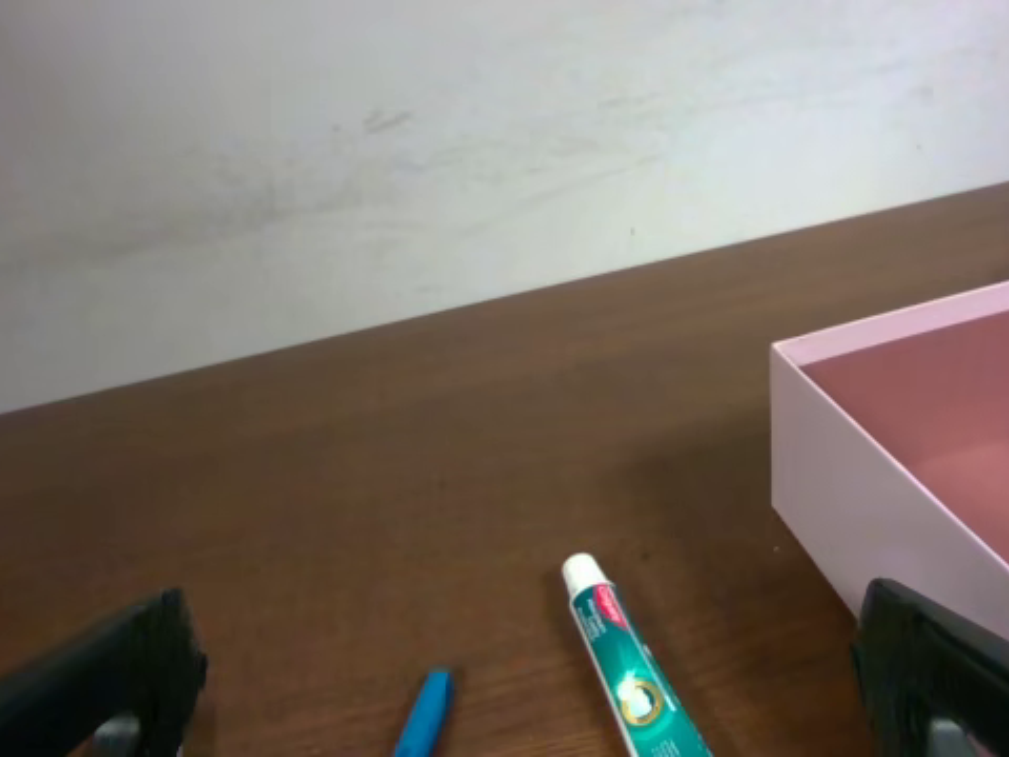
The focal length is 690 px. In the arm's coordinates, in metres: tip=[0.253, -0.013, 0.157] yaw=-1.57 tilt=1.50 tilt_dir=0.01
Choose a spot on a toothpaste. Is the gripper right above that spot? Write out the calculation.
Toothpaste: pixel (652, 722)
Going straight down, the gripper lands: below the picture
Error right in the picture ≈ 0.015 m
Error up in the picture ≈ 0.079 m
Picture right, in the arm's axes = (cos(yaw), sin(yaw)) = (cos(-1.57), sin(-1.57)) = (0.001, -1.000)
Picture up, in the arm's axes = (-sin(yaw), cos(yaw)) = (1.000, 0.001)
Move = error right × picture right + error up × picture up = 0.015 × (0.001, -1.000) + 0.079 × (1.000, 0.001) = (0.079, -0.015) m
Goal = tip + move = (0.253, -0.013) + (0.079, -0.015) = (0.332, -0.028) m
Distance to move = √(0.079² + (-0.015)²) = 0.080 m
Lined up (within 0.02 m)? 0.080 ≥ 0.02, so no
